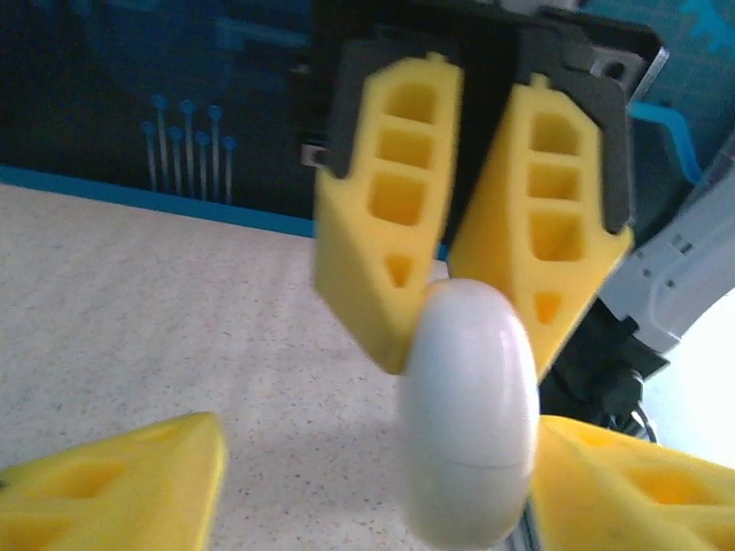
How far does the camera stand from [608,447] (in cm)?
7.5

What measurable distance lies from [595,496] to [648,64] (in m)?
0.117

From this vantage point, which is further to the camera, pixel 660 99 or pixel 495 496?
pixel 660 99

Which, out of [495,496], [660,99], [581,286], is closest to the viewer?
[495,496]

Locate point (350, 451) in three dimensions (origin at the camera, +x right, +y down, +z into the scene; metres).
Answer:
(-0.014, 0.150, 0.379)

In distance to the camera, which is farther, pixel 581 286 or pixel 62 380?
pixel 62 380

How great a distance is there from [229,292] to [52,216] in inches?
10.36

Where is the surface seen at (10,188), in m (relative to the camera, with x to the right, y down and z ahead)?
(-0.474, -0.115, 0.589)

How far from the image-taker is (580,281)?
0.084 metres

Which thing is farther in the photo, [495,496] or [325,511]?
[325,511]

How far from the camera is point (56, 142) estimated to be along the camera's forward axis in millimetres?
623

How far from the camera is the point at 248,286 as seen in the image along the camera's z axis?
52.1 cm

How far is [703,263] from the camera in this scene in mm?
301

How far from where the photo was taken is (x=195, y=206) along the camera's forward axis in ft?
2.152

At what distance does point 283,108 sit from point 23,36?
1.057 ft

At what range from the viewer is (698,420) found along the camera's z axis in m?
0.479

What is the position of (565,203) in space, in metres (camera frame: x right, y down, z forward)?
(0.040, -0.014, 0.089)

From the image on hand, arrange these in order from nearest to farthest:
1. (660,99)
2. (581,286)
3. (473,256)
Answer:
1. (581,286)
2. (473,256)
3. (660,99)

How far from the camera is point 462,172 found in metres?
0.142

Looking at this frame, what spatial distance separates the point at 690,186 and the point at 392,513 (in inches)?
23.40

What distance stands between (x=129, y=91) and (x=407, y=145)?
24.30 inches

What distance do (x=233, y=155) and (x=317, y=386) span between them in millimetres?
362

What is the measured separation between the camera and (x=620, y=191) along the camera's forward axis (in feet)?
0.300
